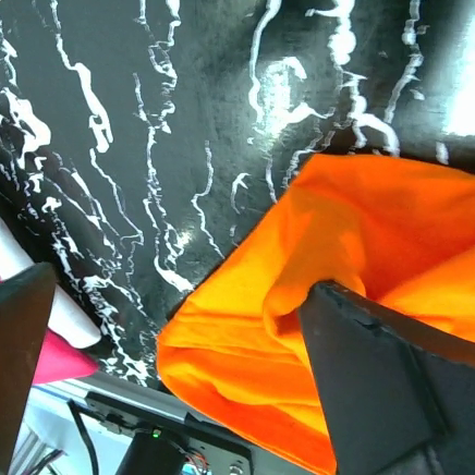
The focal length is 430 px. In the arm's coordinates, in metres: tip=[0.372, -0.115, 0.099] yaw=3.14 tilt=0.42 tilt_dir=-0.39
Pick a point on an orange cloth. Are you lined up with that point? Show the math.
Orange cloth: at (426, 240)
Where the gripper would land: (244, 150)
Offset right in the image ≈ 0.087 m
Offset up in the image ≈ -0.010 m
Image right, in the arm's axes = (cos(yaw), sin(yaw)) = (cos(3.14), sin(3.14)) = (-1.000, 0.002)
Image up, in the arm's axes = (-sin(yaw), cos(yaw)) = (-0.002, -1.000)
Move = offset right × image right + offset up × image up = 0.087 × (-1.000, 0.002) + (-0.010) × (-0.002, -1.000) = (-0.087, 0.010) m
New position = tip + move = (0.372, -0.115) + (-0.087, 0.010) = (0.285, -0.105) m
Length of the move = √((-0.087)² + 0.010²) = 0.088 m
Lined up (within 0.02 m)? 0.088 ≥ 0.02, so no
